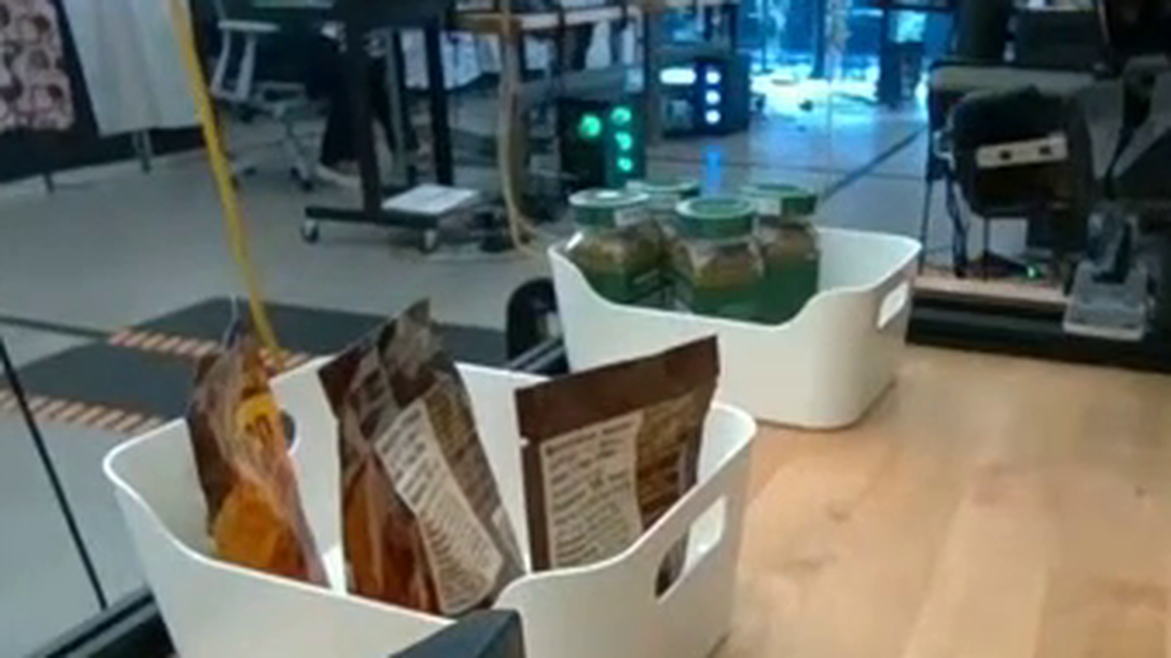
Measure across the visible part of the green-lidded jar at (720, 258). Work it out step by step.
Actual span ≈ 6.7 cm
Endpoints: (720, 199), (720, 316)
Span in pixels = 316 − 199 = 117 px
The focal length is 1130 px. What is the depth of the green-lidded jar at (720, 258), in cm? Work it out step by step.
Depth = focal length × actual span ÷ span in pixels = 1130 × 6.7 ÷ 117 = 64.7 cm
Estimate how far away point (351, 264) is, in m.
4.263
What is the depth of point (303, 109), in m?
5.142
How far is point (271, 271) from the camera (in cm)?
413.5
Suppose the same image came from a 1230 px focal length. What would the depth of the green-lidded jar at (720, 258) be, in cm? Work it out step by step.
Depth = focal length × actual span ÷ span in pixels = 1230 × 6.7 ÷ 117 = 70.4 cm
